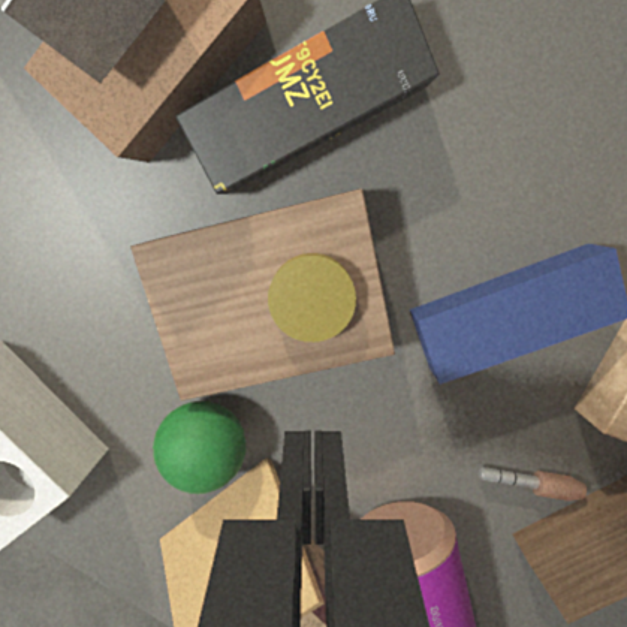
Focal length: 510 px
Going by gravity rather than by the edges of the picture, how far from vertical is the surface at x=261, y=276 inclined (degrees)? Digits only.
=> 90
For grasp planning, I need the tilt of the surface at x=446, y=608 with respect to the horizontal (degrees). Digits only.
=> 30
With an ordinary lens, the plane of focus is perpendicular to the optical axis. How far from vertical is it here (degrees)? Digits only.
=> 77
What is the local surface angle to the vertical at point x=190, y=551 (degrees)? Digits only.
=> 34
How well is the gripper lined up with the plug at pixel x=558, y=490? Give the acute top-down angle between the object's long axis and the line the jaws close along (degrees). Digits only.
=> 11
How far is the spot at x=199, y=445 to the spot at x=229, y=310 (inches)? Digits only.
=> 2.4
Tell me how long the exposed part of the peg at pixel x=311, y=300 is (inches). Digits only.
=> 0.4
